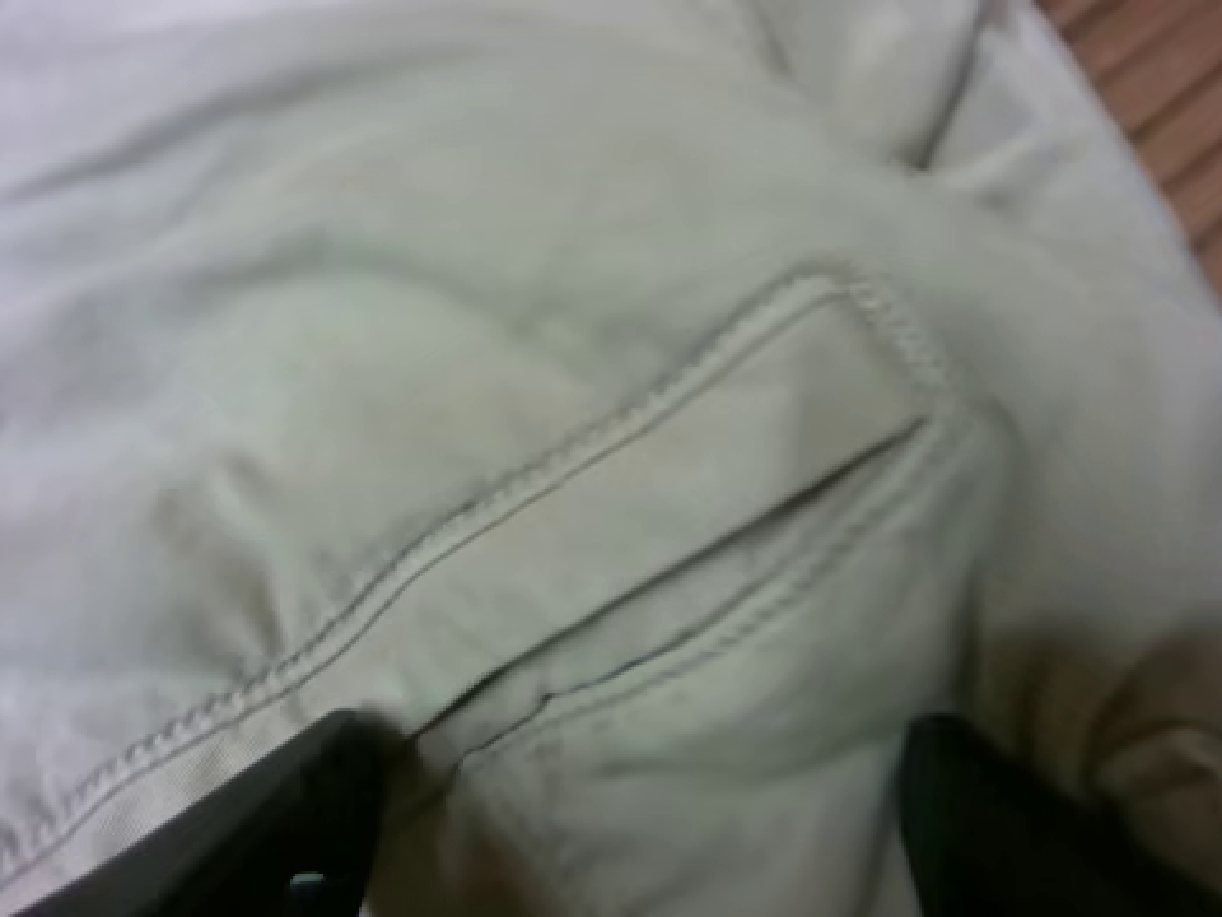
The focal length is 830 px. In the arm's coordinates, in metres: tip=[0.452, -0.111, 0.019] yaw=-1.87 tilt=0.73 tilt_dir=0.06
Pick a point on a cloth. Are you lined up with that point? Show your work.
Cloth: pixel (591, 383)
Where the gripper would land if it went straight down: (637, 758)
Offset right in the image ≈ -0.007 m
Offset up in the image ≈ 0.045 m
Image right, in the arm's axes = (cos(yaw), sin(yaw)) = (cos(-1.87), sin(-1.87)) = (-0.295, -0.956)
Image up, in the arm's axes = (-sin(yaw), cos(yaw)) = (0.956, -0.295)
Move = offset right * image right + offset up * image up = -0.007 * (-0.295, -0.956) + 0.045 * (0.956, -0.295) = (0.045, -0.007) m
Goal = tip + move = (0.452, -0.111) + (0.045, -0.007) = (0.497, -0.118) m
Length of the move = sqrt(0.045^2 + (-0.007)^2) = 0.046 m
Lined up (within 0.02 m)? 0.046 >= 0.02, so no
